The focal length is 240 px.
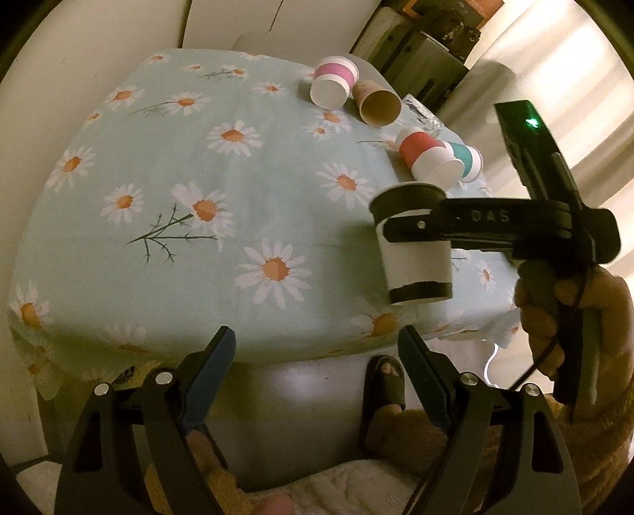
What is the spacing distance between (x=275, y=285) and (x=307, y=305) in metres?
0.027

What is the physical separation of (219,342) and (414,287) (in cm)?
13.6

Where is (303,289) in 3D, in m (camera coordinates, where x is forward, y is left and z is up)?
(0.184, 0.011, -0.018)

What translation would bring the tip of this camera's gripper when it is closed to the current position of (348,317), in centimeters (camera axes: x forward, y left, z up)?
(5.7, -2.3, -0.6)

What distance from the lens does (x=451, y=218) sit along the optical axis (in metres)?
0.117

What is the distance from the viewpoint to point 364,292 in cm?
20.4

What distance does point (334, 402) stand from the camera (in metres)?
0.546

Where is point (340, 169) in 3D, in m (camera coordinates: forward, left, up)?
(0.260, -0.025, 0.108)

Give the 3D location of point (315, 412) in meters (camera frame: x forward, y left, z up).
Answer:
(0.519, 0.008, -0.356)

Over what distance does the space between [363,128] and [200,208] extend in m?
0.277

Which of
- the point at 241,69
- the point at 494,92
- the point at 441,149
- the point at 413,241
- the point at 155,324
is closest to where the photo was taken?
the point at 155,324

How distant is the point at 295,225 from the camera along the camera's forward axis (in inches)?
8.05

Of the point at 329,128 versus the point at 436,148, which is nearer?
the point at 436,148

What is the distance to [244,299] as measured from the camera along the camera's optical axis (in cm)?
16.3

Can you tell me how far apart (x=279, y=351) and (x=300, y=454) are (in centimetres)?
49.0

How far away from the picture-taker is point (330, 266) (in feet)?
0.661

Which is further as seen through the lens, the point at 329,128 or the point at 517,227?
the point at 329,128

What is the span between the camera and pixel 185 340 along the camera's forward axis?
0.448 ft

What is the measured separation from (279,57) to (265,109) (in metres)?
0.381

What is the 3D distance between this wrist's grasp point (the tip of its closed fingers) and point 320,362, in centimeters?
49.3

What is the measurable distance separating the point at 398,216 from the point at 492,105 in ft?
3.611

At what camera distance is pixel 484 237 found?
117 millimetres

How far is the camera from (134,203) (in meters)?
0.154

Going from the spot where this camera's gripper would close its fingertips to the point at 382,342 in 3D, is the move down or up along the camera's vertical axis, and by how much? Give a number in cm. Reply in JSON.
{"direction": "down", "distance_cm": 3.7}

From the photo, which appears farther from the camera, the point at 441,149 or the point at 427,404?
the point at 441,149

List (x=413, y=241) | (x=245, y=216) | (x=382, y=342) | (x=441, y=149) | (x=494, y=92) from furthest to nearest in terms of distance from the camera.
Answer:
(x=494, y=92)
(x=441, y=149)
(x=382, y=342)
(x=245, y=216)
(x=413, y=241)

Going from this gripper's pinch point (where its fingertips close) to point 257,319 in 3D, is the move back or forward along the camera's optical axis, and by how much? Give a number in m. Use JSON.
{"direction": "forward", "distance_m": 0.031}
